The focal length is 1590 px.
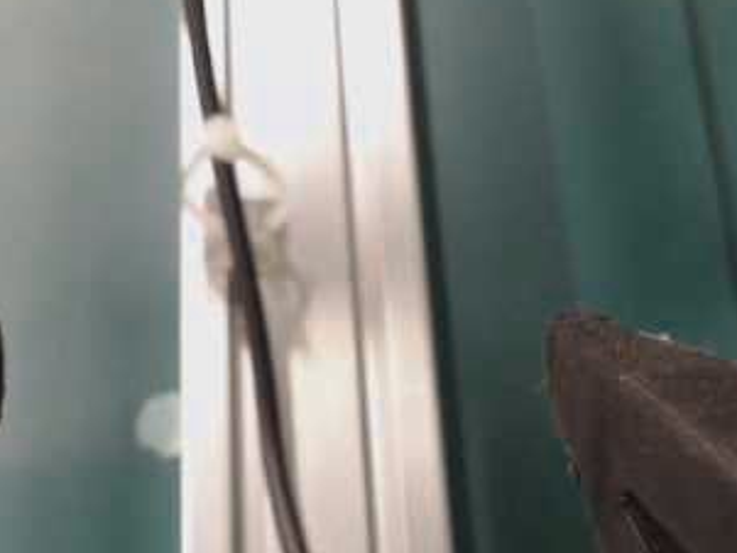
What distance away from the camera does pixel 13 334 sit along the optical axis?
1.313 ft

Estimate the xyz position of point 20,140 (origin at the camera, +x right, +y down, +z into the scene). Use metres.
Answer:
(-0.095, -0.037, 0.433)

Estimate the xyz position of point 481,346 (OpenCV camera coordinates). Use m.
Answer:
(0.029, 0.018, 0.411)

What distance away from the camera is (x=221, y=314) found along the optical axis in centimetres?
38.0

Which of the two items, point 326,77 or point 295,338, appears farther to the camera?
point 326,77

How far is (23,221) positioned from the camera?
1.374ft

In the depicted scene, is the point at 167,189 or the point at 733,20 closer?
the point at 167,189

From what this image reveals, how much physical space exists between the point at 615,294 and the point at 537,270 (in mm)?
21

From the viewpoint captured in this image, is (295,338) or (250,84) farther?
(250,84)

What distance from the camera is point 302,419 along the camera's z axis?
369 millimetres

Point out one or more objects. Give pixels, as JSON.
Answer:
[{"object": "ring", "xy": [231, 196]}, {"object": "cable", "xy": [255, 356]}]

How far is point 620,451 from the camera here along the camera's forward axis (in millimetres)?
131

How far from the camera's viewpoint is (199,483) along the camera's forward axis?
35.9 centimetres

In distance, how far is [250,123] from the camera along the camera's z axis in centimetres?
41.7

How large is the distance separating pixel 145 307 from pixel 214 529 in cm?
7.7

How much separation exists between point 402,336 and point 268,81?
0.280 ft

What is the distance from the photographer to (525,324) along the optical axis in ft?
1.362
